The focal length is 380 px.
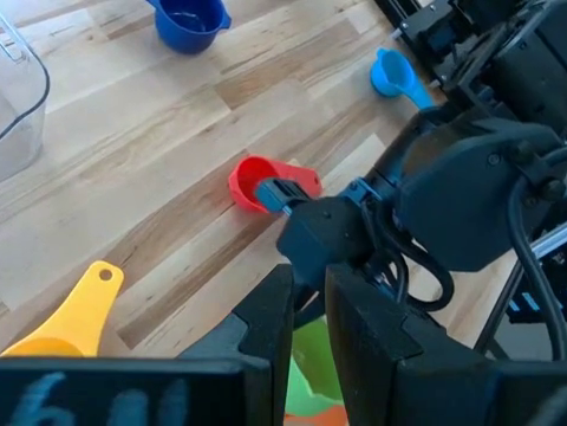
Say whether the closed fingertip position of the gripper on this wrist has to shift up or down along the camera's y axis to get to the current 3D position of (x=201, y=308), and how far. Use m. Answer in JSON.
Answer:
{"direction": "down", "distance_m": 0.074}

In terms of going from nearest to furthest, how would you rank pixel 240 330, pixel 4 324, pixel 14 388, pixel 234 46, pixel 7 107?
pixel 14 388
pixel 240 330
pixel 4 324
pixel 7 107
pixel 234 46

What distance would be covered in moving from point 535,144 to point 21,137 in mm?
397

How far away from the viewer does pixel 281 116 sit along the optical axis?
49.3 centimetres

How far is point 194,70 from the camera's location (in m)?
0.452

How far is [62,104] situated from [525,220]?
0.398 meters

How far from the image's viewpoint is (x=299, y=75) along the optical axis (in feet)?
1.729

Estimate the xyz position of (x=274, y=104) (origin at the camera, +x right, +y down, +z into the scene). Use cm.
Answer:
(-1.2, -13.9, 49.3)

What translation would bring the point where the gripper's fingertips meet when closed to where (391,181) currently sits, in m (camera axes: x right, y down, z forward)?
(0.065, -0.041, 0.153)

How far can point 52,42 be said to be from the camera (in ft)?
1.260

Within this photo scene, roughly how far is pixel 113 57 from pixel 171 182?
15.2 centimetres

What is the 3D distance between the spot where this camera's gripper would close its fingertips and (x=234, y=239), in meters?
0.312

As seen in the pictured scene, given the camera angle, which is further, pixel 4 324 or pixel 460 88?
pixel 4 324

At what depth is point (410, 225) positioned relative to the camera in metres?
0.191

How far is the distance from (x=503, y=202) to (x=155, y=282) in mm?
300

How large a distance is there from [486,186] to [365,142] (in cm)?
38.0

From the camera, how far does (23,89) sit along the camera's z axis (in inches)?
14.11

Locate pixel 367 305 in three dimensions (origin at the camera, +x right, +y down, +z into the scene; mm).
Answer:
(17, 19, 79)

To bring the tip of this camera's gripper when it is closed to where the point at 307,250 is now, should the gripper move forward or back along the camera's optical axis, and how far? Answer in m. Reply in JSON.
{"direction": "forward", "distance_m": 0.133}

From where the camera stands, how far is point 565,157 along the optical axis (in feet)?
0.591

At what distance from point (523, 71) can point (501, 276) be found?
47.0cm

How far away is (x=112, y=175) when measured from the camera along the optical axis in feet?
1.229

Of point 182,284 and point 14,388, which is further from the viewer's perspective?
point 182,284

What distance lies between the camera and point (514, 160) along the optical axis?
17.7 cm

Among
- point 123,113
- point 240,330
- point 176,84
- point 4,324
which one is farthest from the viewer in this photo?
point 176,84

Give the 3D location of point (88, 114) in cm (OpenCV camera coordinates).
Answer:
(-19.6, -9.9, 38.0)
